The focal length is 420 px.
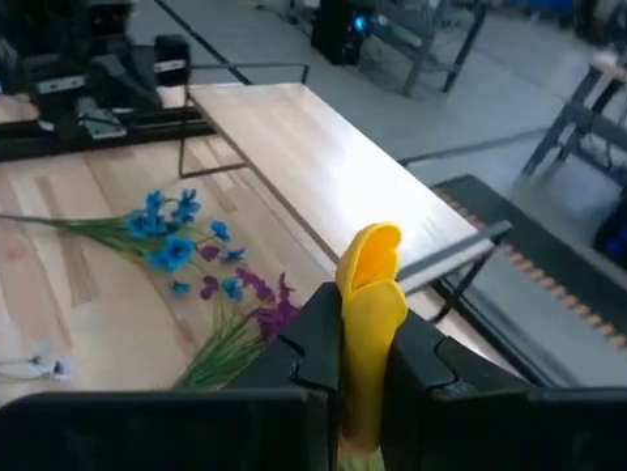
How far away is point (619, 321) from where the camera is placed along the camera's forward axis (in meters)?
2.048

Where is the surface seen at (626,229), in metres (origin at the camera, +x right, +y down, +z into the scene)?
(1.739, -0.033, 2.314)

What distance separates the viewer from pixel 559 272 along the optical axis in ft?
7.281

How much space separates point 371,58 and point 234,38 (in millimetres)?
1181

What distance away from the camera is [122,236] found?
540mm

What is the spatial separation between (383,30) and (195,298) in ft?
11.654

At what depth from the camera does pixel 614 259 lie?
2.410 m

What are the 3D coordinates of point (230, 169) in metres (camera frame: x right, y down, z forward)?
(-0.140, -0.112, 0.723)

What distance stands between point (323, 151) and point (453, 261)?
0.222 m

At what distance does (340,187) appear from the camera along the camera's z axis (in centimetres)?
50.4

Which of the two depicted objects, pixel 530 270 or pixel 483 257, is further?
pixel 530 270

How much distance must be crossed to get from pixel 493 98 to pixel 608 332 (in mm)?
2655

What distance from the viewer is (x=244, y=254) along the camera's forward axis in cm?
59.0

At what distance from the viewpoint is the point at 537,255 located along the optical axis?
2.291 metres

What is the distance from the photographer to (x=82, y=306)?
0.470m

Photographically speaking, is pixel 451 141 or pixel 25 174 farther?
pixel 451 141

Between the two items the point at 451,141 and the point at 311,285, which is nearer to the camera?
the point at 311,285

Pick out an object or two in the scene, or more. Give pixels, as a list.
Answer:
- yellow flower [370, 283]
